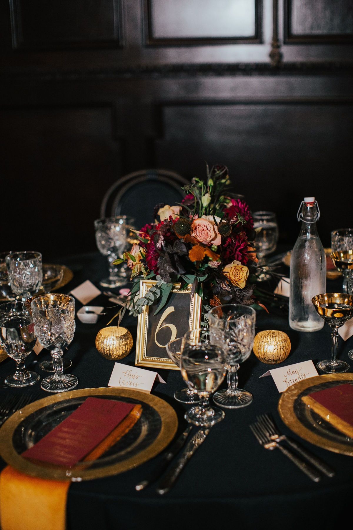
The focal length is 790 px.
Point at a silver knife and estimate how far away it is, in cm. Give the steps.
Pixel: (181, 461)
Edges: (159, 494), (206, 429)
Size in the image = √((206 - 159)² + (494 - 429)²) = 80 px
Actual size ≈ 13.0 cm
Distance = focal length · actual size / size in the image = 790 · 13.0 / 80 = 128.4 cm
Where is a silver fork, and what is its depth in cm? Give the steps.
Pixel: (297, 447)
Edges: (256, 417), (334, 475)
Size in the image = √((334 - 256)² + (475 - 417)²) = 97 px
Actual size ≈ 16.4 cm
Distance = focal length · actual size / size in the image = 790 · 16.4 / 97 = 133.6 cm
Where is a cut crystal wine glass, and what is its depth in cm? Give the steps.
Pixel: (234, 347)
Edges: (232, 304), (233, 407)
Size in the image = √((233 - 232)² + (407 - 304)²) = 103 px
Actual size ≈ 19.2 cm
Distance = focal length · actual size / size in the image = 790 · 19.2 / 103 = 147.3 cm
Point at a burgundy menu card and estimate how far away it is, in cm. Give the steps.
Pixel: (80, 432)
Edges: (31, 459), (129, 402)
Size in the image = √((129 - 31)² + (459 - 402)²) = 113 px
Actual size ≈ 19.4 cm
Distance = focal length · actual size / size in the image = 790 · 19.4 / 113 = 135.6 cm
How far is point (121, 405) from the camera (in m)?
1.436
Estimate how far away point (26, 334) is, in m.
1.565
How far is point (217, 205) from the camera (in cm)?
174.3
